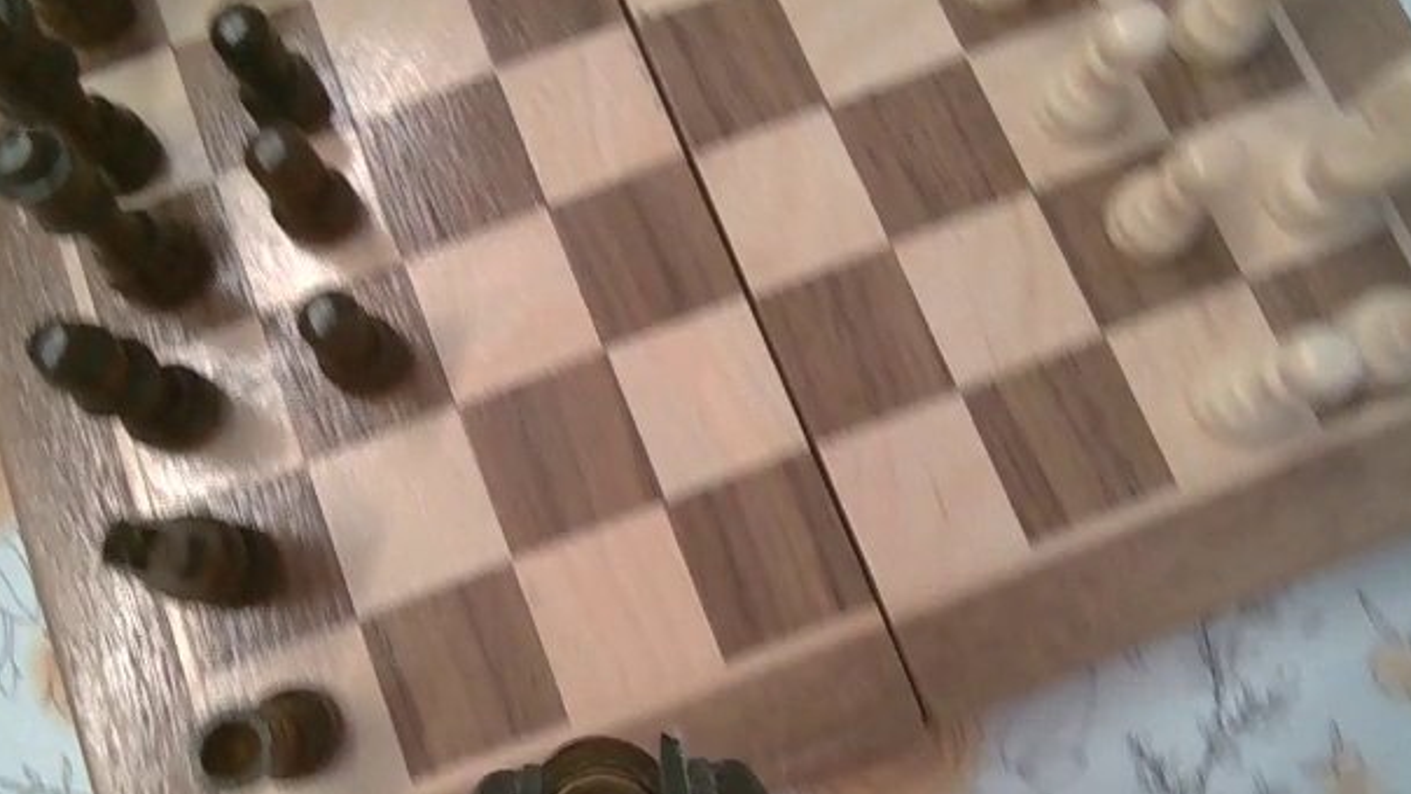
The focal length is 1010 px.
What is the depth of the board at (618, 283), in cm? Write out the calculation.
Real size ~ 27.4 cm
Opposite edges: (5, 457), (1372, 71)
Size in the image = sqrt((1372 - 5)**2 + (457 - 71)**2) = 1420 px
Depth = focal length * real size / size in the image = 1010 * 27.4 / 1420 = 19.5 cm
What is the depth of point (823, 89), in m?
0.20
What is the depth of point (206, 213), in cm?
19.7
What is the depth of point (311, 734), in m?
0.17
